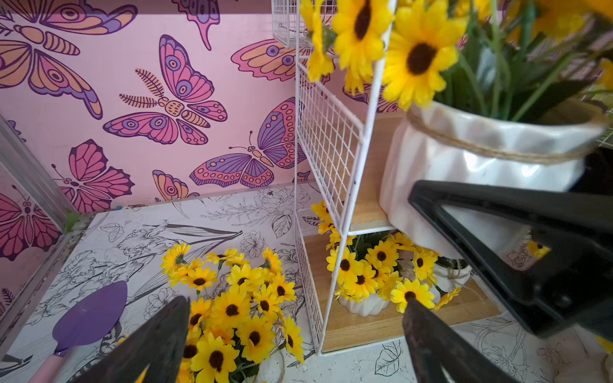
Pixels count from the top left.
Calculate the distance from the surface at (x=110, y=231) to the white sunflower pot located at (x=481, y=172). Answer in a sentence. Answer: The distance is about 641 millimeters.
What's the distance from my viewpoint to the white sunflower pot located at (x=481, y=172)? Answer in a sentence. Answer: It's about 114 millimeters away.
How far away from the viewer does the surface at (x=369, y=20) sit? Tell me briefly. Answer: 97 millimeters, roughly.
